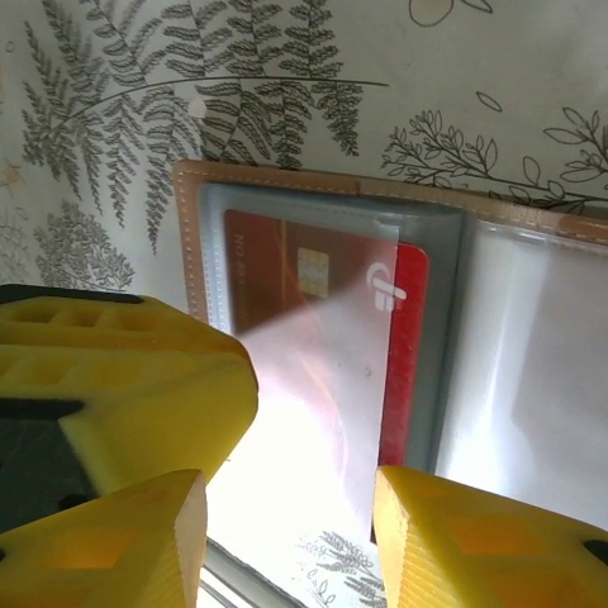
### Operator here: in the gripper camera, should I jog up or down to aim at the red credit card? Format: JSON
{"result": "up"}

### remaining fingertip advance to the red credit card? Report lengths in mm. Format: JSON
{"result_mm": 36}

### Lateral shift needed to align the end effector with the red credit card? Report lengths in mm. Format: JSON Positive means left.
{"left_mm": -9}

